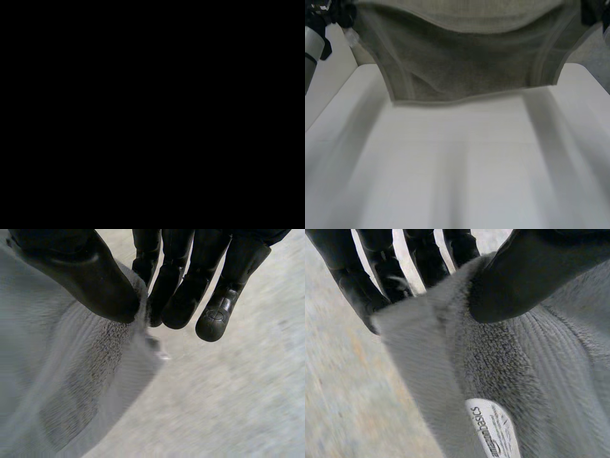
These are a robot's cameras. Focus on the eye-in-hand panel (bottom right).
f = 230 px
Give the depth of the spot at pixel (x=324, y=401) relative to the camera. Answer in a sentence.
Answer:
Its depth is about 20.4 inches.
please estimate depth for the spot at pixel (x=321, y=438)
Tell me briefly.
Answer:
Looks like 19.6 inches.
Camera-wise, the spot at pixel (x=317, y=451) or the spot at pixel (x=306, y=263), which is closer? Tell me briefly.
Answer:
The spot at pixel (x=317, y=451).
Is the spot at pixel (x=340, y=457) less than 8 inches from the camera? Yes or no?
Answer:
no
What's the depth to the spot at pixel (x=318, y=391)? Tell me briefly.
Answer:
Maybe 20.5 inches.
